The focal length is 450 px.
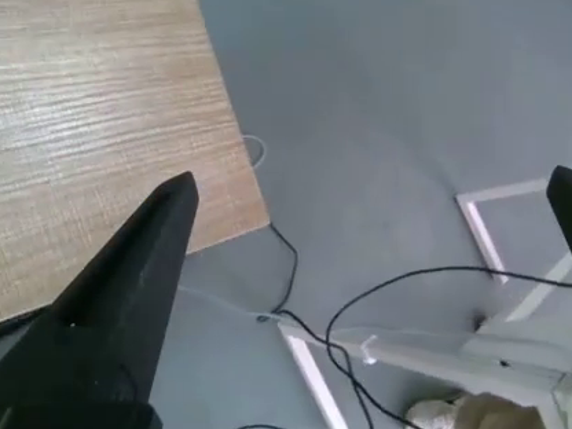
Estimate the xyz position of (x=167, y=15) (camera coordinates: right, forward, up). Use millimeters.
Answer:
(-74, 291, 126)

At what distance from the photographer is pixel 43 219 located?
0.845 feet

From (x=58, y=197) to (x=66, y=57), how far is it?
8.0 centimetres

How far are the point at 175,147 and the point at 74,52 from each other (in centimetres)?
7.5

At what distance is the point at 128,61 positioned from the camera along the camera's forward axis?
28.0 centimetres

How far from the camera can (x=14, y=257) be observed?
0.251m

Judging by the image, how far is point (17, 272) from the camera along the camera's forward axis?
0.251m

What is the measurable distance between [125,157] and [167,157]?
0.024m

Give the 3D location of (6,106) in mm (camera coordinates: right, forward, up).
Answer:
(-146, 252, 57)

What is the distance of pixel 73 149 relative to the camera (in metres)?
0.265

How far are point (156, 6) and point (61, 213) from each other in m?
0.140

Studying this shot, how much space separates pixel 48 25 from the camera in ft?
0.860

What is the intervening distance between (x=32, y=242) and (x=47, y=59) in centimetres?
10.1

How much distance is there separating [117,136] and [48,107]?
3.7 centimetres

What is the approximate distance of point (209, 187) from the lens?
298 mm

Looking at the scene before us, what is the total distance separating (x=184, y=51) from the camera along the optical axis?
0.295 m

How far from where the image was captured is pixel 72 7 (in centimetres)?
26.8

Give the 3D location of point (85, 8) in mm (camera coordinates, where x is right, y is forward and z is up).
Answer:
(-115, 271, 120)
